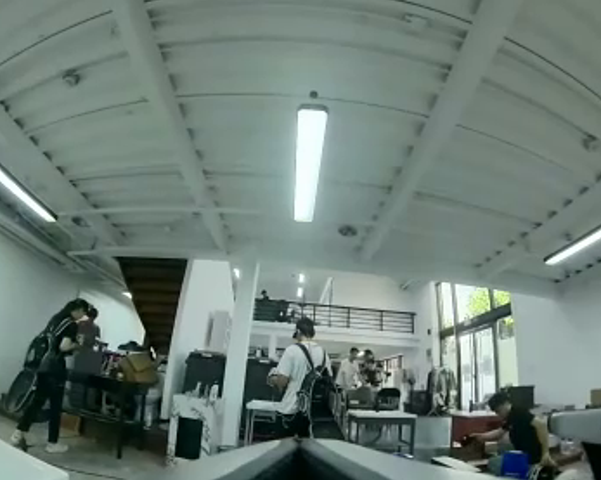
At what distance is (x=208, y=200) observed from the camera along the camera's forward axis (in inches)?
116.27

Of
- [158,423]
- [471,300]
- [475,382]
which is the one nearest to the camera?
[158,423]

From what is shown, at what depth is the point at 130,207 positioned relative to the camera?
9.844 feet

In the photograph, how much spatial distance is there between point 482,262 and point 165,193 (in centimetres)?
460.8

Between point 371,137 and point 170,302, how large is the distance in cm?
434.1

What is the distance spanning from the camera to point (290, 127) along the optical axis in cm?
222.3

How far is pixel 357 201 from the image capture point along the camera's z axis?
297.0 cm

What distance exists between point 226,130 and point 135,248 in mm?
2659

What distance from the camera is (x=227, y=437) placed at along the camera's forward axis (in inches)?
98.17

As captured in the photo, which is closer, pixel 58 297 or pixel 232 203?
pixel 232 203

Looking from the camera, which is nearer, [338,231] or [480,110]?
[480,110]

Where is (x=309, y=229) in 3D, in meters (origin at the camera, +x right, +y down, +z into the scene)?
(0.115, -0.142, 3.546)

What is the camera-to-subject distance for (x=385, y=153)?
7.686ft

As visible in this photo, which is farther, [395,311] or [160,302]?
[395,311]

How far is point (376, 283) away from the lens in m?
5.665

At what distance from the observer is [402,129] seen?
6.871ft

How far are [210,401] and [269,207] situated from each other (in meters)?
2.333

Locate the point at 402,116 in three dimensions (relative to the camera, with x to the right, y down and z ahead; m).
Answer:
(0.788, -0.993, 2.000)

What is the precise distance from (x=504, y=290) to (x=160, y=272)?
599.4cm

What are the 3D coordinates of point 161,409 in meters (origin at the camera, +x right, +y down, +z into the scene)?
(-1.971, 2.272, 2.851)

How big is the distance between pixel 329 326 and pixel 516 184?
4.222 metres

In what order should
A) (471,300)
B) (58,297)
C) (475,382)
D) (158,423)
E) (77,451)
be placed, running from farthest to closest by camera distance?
(471,300) → (475,382) → (58,297) → (158,423) → (77,451)

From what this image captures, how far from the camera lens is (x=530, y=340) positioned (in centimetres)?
394.1
